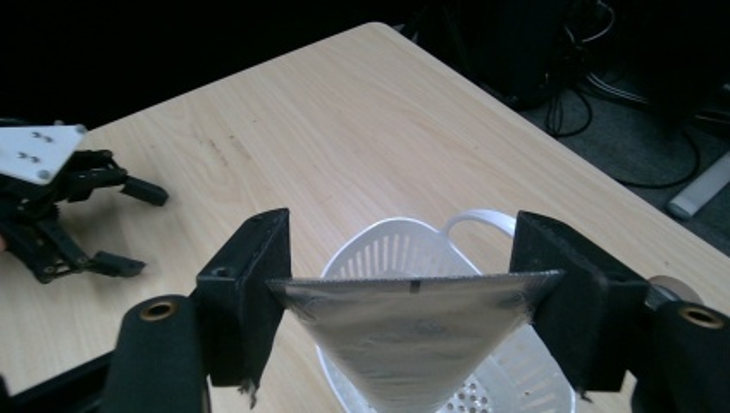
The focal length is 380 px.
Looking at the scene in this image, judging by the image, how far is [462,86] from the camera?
51.5 centimetres

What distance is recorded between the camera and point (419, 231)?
26.6 cm

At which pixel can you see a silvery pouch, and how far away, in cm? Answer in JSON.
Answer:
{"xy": [414, 336], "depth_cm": 8.1}

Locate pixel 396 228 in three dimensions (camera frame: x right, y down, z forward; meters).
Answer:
(0.023, 0.016, 0.268)

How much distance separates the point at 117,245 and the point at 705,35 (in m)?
1.74

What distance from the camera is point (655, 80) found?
1461 millimetres

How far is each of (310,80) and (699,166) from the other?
4.921 ft

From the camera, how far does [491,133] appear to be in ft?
1.51

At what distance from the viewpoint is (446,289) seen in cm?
6.9

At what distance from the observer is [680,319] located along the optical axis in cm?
6.1

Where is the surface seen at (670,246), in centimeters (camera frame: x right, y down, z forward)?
(30.0, 4.0, 36.4)

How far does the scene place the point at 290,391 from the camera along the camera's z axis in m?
0.29

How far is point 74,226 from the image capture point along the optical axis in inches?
15.19

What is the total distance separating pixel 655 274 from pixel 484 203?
16.6 centimetres

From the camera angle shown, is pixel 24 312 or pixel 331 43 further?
pixel 331 43

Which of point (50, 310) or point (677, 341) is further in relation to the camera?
point (50, 310)

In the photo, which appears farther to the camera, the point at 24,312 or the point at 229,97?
the point at 229,97

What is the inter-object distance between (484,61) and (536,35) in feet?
0.85
